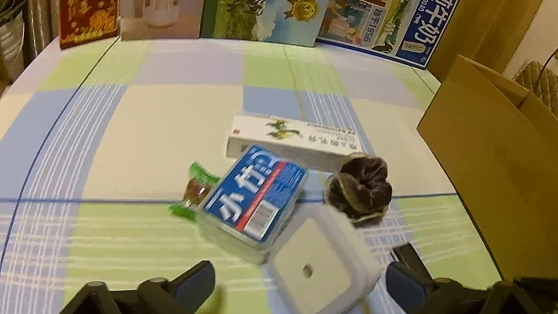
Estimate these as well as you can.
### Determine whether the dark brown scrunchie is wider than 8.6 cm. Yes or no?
No.

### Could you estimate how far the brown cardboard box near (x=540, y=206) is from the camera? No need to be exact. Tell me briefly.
Around 20 cm.

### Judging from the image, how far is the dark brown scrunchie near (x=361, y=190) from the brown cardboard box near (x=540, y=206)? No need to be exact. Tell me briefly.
Approximately 18 cm.

